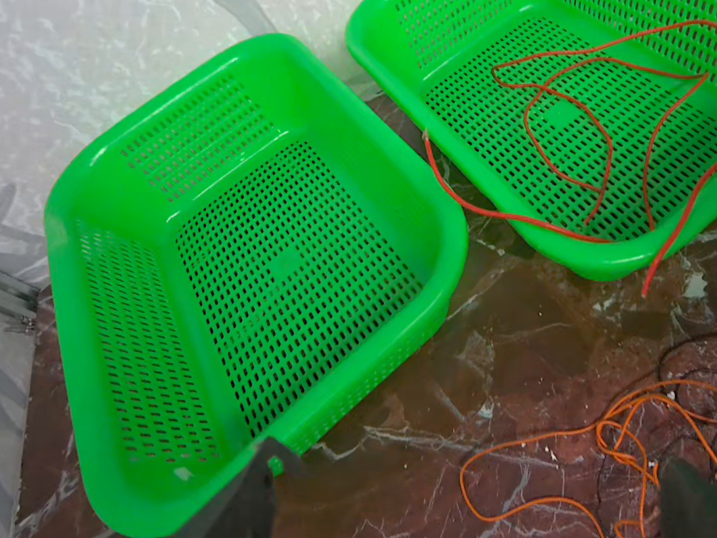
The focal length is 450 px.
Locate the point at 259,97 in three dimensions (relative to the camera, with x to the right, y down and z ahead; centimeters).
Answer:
(-10.0, -17.4, 51.7)

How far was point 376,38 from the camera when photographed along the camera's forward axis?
0.440 meters

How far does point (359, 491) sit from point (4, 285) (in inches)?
18.87

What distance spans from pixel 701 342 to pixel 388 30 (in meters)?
0.384

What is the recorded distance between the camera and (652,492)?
0.252m

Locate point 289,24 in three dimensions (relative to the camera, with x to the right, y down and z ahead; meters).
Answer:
(-0.068, -0.243, 0.495)

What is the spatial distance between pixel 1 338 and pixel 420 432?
0.503 meters

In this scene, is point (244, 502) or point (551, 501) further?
point (551, 501)

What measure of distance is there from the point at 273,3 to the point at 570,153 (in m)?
0.331

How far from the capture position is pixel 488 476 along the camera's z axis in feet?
0.986

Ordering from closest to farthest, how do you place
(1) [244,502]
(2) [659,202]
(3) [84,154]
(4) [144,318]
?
(1) [244,502]
(2) [659,202]
(4) [144,318]
(3) [84,154]

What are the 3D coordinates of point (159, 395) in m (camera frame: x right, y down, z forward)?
(-0.137, 0.084, 0.386)

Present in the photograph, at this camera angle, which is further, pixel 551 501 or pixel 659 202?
pixel 659 202

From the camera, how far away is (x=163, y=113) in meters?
0.498

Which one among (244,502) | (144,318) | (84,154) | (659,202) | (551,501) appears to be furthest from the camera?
(84,154)

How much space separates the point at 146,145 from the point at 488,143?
0.341 m

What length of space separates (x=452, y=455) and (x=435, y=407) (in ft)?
0.108

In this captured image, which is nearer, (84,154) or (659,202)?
(659,202)

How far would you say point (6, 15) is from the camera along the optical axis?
439mm

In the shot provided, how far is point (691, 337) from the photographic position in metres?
0.272

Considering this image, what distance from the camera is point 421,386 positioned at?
0.348 meters

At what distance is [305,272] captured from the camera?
0.440 metres

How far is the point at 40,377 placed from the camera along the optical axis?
527 millimetres
